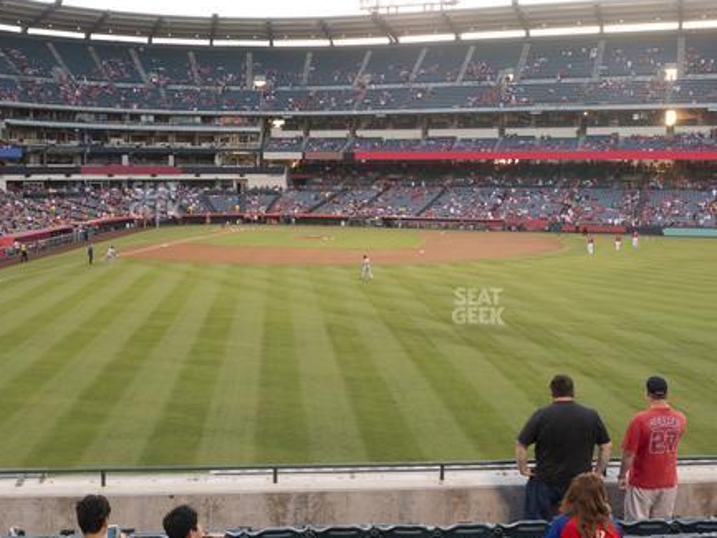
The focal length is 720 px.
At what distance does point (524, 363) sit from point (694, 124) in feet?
218

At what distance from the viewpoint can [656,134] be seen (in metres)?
78.2

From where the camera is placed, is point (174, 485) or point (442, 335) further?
point (442, 335)

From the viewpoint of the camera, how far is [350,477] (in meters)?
9.85

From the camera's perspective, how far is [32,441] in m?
14.9

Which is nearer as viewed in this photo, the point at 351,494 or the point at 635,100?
the point at 351,494

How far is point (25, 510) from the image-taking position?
9026mm

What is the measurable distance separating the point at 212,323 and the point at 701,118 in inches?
2678

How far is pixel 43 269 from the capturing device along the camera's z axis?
41055mm

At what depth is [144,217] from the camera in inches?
2987

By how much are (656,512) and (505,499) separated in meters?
1.74

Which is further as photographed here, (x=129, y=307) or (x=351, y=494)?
(x=129, y=307)

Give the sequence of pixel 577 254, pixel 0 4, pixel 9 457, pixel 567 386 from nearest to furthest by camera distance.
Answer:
pixel 567 386 → pixel 9 457 → pixel 577 254 → pixel 0 4

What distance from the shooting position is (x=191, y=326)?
25.8 meters

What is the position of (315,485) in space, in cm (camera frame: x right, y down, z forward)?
(-57, 280, 945)

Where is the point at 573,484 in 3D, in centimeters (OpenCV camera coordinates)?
(164, 164, 571)

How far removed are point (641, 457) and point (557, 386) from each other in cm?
136

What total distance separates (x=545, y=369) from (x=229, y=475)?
1250 cm

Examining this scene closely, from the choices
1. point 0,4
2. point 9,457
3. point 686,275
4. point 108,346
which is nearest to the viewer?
point 9,457

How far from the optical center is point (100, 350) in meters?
22.2

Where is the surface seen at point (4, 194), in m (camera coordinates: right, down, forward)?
(-34.31, -7.19, 67.70)

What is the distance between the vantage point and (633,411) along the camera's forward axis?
56.2ft

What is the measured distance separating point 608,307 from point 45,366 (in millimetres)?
21854
